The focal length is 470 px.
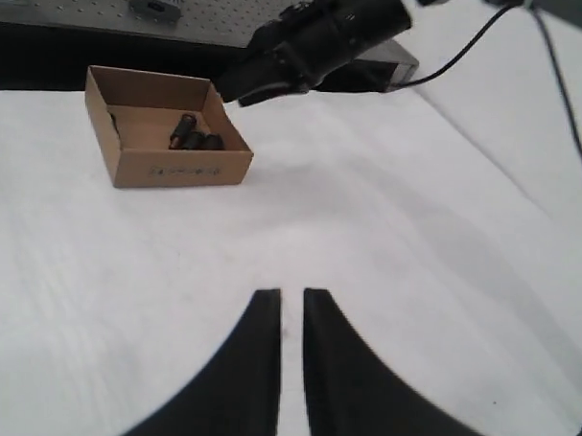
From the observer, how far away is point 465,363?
0.532 m

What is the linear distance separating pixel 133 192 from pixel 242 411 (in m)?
0.479

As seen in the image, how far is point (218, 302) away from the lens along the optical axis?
0.462 meters

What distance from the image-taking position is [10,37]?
0.553 meters

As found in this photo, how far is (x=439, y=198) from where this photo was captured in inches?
29.91

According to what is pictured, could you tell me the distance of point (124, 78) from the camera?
0.583 meters

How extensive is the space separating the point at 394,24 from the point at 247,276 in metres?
0.281

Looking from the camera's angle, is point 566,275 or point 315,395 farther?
point 566,275

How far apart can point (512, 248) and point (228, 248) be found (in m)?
0.465

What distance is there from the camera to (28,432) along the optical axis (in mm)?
331

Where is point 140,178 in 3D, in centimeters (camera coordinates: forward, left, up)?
(50.8, 16.2, 4.2)

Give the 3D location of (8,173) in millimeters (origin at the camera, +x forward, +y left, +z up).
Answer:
(467, 278, 44)

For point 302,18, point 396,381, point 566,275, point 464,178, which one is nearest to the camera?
point 396,381

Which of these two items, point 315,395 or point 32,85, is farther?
point 32,85

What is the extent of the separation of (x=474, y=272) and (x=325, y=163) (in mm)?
257

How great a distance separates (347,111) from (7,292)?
0.620 metres

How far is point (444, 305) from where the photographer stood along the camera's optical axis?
1.922 ft

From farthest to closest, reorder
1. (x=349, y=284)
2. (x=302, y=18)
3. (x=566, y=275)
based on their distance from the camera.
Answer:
1. (x=566, y=275)
2. (x=349, y=284)
3. (x=302, y=18)

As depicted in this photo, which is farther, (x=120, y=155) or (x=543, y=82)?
(x=543, y=82)

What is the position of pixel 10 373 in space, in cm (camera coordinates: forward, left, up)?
(35.1, 20.4, -11.3)

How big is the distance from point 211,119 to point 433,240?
0.352 m

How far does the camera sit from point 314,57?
38.9 centimetres

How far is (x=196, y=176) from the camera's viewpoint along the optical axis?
1.782ft
